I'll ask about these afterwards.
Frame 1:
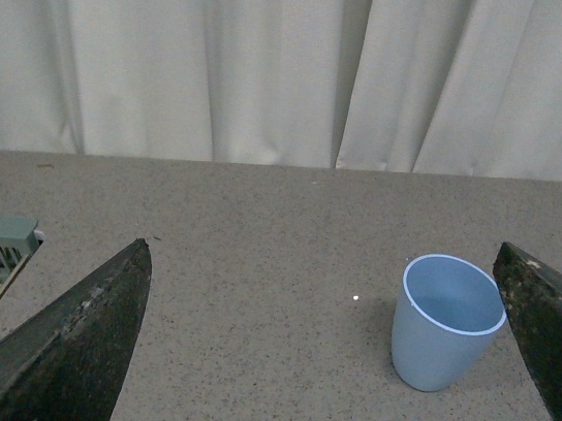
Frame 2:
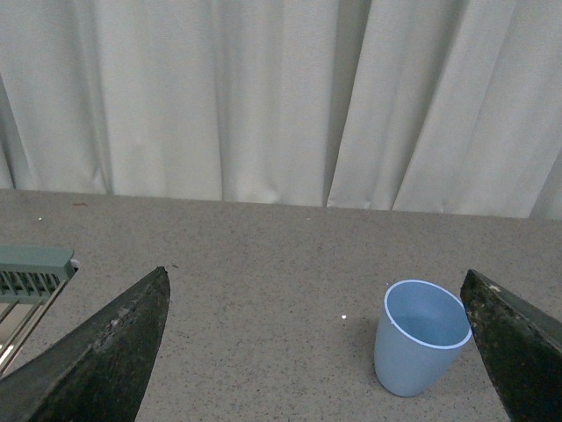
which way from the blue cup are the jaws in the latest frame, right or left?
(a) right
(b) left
(b)
